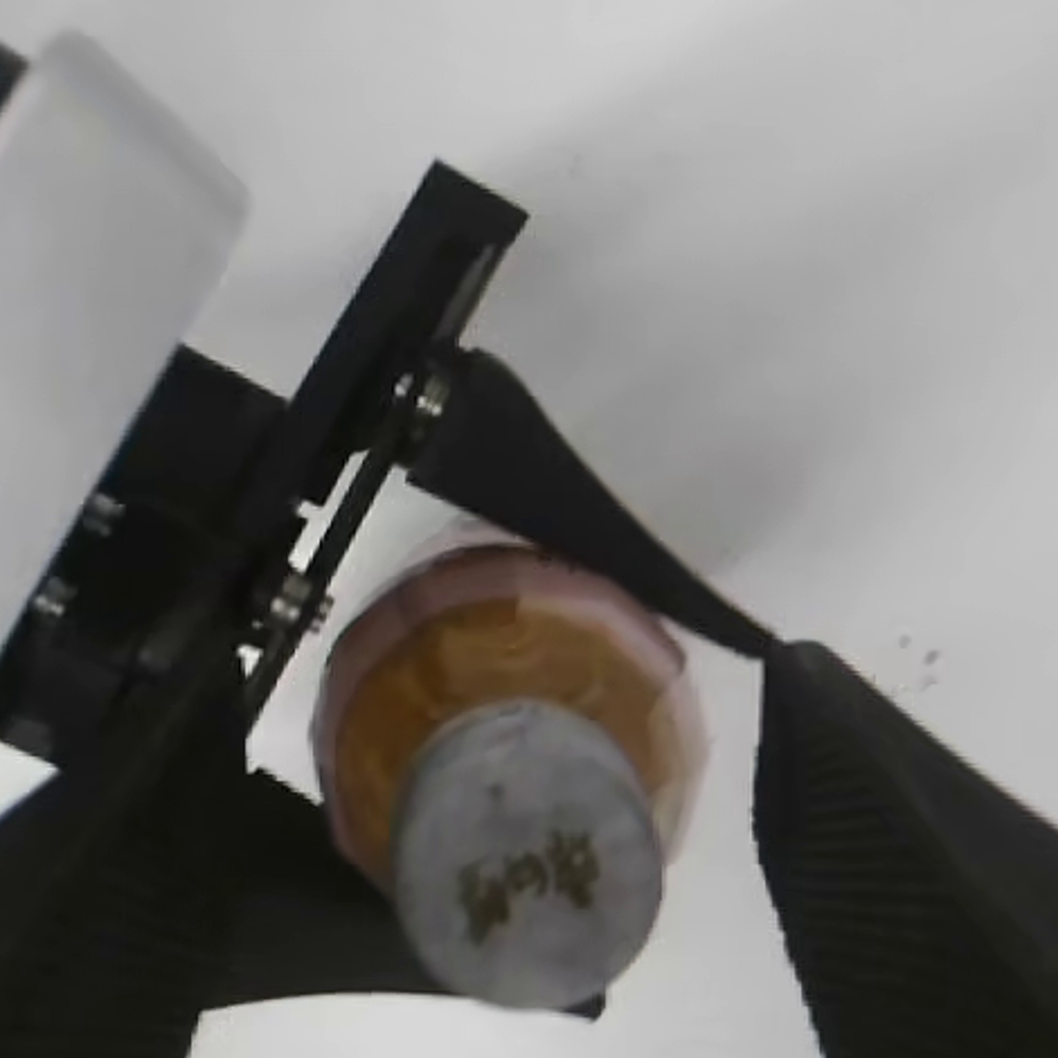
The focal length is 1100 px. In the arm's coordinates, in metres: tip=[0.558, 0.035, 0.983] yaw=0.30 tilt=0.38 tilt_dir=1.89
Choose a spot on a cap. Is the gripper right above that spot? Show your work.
Cap: at (532, 881)
Spot straight below the gripper: (510, 731)
Gap right in the picture ≈ 0.002 m
Gap up in the picture ≈ -0.014 m
Picture right, in the arm's axes = (cos(yaw), sin(yaw)) = (cos(0.30), sin(0.30)) = (0.955, 0.296)
Picture up, in the arm's axes = (-sin(yaw), cos(yaw)) = (-0.296, 0.955)
Move = gap right × picture right + gap up × picture up = 0.002 × (0.955, 0.296) + (-0.014) × (-0.296, 0.955) = (0.006, -0.013) m
Target = tip + move = (0.558, 0.035) + (0.006, -0.013) = (0.564, 0.022) m
Length of the move = √(0.006² + (-0.013)²) = 0.014 m
Lined up (within 0.02 m)? 0.014 < 0.02, so yes
